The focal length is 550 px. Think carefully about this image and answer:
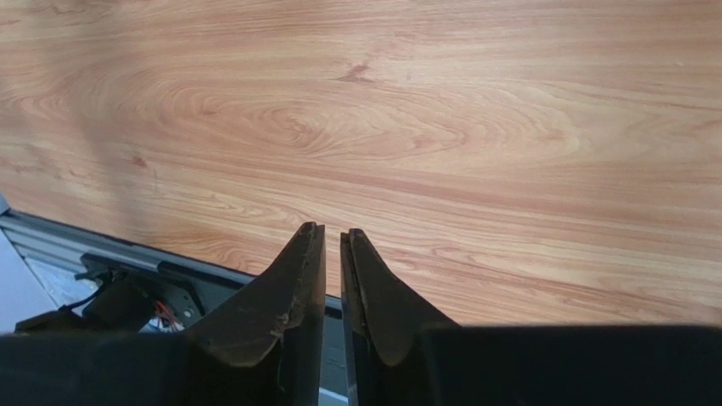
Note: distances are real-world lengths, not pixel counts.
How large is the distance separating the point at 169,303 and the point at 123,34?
340 mm

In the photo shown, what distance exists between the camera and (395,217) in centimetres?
36.9

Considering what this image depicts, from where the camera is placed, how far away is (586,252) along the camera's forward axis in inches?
12.30

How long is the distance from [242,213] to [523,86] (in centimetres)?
26.5

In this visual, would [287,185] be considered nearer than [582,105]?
No

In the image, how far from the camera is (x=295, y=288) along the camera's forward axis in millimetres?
100

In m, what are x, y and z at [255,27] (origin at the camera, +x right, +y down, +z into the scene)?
(-0.063, -0.105, 0.322)

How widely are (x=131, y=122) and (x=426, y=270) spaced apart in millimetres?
272

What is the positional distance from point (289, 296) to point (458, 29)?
0.204 m

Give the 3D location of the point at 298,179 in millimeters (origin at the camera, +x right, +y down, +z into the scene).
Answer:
(-45, -17, 392)

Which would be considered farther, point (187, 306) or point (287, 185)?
point (187, 306)

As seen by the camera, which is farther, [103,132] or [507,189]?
[103,132]

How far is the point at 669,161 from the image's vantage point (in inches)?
10.13

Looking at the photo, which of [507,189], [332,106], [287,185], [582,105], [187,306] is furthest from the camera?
[187,306]

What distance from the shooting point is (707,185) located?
257 mm

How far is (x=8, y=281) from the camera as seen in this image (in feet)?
2.677

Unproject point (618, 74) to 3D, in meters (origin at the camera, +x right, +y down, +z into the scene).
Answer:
(0.112, -0.056, 0.243)

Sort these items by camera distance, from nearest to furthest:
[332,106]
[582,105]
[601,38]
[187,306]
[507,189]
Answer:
[601,38] < [582,105] < [507,189] < [332,106] < [187,306]

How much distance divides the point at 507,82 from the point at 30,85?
44.6cm

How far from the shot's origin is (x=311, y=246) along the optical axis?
12.7 centimetres

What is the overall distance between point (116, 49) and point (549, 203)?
0.322 metres

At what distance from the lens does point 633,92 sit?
24.5 cm

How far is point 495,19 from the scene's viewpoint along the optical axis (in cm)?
25.2
